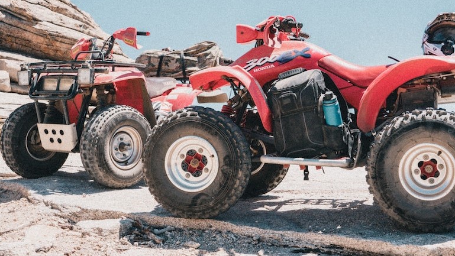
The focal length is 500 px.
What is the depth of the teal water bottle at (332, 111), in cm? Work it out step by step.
Endpoints: (327, 90), (334, 126)
Physical size ≈ 26.0 cm
Size in the image = sqrt((334 - 327)^2 + (126 - 90)^2) = 37 px
Distance from the camera = focal length * physical size / size in the image = 500 * 26.0 / 37 = 351.4 cm
